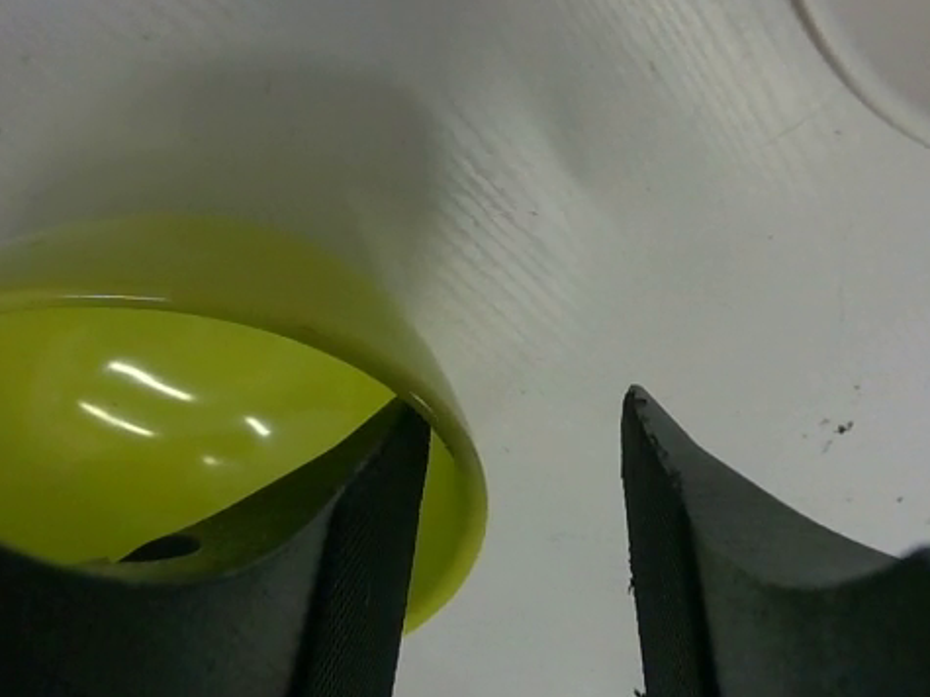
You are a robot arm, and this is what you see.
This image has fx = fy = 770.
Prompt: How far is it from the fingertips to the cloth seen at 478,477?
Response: I can't spot any cloth.

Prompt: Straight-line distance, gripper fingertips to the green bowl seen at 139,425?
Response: 9.6 centimetres

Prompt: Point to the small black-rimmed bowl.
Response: No small black-rimmed bowl in view, so I can't say.

